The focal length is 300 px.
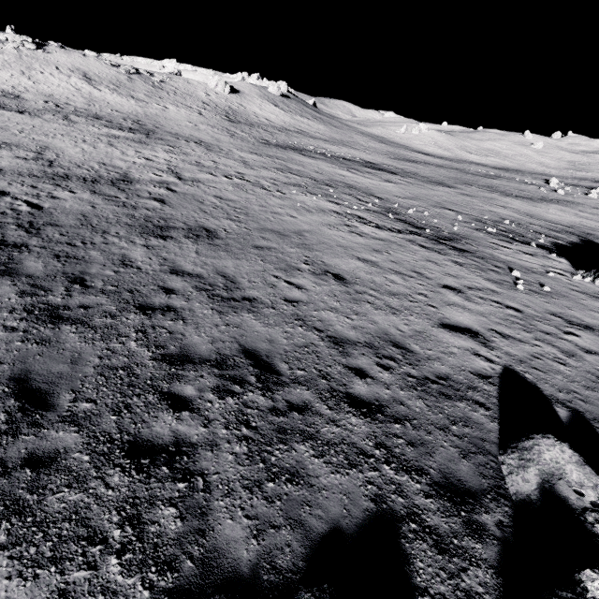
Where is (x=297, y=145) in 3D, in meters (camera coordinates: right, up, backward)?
(-0.33, 21.43, -41.69)

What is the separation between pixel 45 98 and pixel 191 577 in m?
44.8

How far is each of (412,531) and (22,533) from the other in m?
5.14

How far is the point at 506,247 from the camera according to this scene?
1886 centimetres

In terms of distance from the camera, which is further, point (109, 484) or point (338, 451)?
point (338, 451)

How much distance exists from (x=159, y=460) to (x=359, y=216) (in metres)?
17.3

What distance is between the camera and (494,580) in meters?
4.11

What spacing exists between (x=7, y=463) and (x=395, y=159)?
54.8 metres

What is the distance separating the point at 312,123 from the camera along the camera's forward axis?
6356 cm

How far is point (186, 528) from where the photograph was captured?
3977 millimetres

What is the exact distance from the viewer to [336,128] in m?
67.0

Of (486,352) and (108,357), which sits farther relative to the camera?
(486,352)

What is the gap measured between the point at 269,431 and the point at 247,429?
0.39m

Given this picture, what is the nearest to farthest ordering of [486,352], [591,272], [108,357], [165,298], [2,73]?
[108,357], [165,298], [486,352], [591,272], [2,73]

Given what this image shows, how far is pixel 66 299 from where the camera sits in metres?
7.62

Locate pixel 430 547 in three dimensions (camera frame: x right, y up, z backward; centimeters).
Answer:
(189, -357, -431)

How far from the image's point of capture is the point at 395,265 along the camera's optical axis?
13.5 m

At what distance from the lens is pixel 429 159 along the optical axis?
192 ft

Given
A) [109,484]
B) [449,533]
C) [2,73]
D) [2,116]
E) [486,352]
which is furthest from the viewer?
[2,73]

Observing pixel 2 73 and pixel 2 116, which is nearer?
pixel 2 116

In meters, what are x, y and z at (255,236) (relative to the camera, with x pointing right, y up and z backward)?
(-2.01, 2.86, -13.55)

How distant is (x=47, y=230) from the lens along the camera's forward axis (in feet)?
35.0

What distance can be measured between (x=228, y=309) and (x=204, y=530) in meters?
5.39
